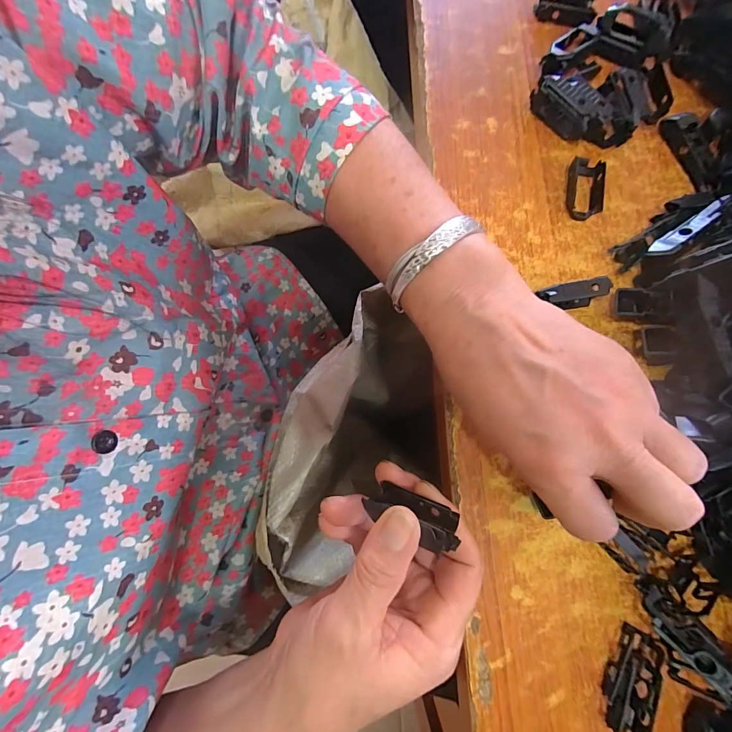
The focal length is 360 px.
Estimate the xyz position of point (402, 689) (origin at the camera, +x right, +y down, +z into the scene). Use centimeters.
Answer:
(1.6, 14.1, 15.8)

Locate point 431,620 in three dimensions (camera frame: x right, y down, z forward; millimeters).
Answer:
(30, 119, 169)

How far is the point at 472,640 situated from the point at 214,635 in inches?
9.77

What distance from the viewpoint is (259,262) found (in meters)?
0.395

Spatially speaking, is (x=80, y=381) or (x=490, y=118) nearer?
(x=80, y=381)

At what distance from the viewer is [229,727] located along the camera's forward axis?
7.21 inches

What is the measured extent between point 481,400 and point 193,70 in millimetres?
221

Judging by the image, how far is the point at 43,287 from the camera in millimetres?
161

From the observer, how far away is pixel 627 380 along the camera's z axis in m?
0.159

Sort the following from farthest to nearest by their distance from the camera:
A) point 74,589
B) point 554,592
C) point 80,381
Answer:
point 554,592, point 80,381, point 74,589

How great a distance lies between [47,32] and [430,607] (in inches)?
11.38

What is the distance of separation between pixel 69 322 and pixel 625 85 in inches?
15.93

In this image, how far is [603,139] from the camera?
0.283 m

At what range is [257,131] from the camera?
0.201 meters

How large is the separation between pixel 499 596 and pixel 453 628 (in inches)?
2.51

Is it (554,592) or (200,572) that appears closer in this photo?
(554,592)

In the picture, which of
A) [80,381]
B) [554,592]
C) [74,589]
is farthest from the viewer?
[554,592]

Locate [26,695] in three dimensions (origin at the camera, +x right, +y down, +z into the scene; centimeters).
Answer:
(-13.6, 13.1, 14.4)

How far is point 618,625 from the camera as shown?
0.709 ft

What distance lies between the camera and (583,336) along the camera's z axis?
17.1cm

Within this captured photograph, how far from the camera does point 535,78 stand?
29.7cm

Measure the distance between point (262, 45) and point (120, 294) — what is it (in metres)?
0.151
